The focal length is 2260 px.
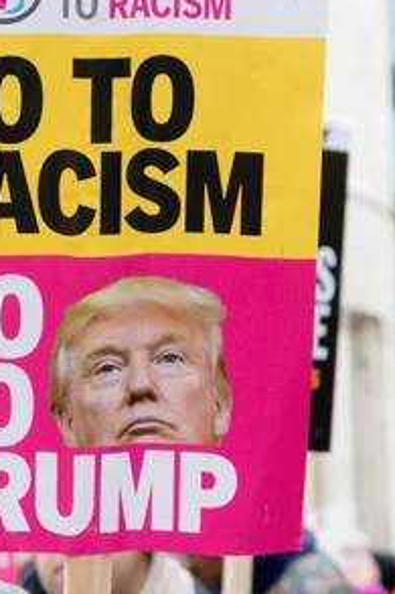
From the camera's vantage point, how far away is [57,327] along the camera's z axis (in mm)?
3124

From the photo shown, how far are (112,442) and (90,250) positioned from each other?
0.27 m

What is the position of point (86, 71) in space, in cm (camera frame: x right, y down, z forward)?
(-15, -31, 312)

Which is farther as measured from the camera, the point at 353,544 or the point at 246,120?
the point at 353,544

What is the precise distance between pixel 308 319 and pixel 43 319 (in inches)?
14.7

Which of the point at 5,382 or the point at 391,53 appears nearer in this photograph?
the point at 5,382

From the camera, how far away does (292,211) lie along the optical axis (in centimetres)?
317

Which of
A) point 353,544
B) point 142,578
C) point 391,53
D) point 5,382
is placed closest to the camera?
point 5,382

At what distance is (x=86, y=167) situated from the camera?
313cm

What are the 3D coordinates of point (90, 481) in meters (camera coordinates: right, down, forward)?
(-0.15, 0.25, 3.10)

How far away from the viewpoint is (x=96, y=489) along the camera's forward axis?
10.2 feet

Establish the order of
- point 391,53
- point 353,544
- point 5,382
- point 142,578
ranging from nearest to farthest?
1. point 5,382
2. point 142,578
3. point 353,544
4. point 391,53

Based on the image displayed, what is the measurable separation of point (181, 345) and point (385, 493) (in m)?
21.1

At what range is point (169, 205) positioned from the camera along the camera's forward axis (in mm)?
3145

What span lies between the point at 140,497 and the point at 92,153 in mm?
481

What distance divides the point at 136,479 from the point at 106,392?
0.13 meters

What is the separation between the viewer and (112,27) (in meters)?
3.13

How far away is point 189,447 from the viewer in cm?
314

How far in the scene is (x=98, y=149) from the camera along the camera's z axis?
3139 mm

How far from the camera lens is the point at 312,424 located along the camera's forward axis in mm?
4922

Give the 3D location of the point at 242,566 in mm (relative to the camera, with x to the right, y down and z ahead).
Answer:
(84, 509, 4272)
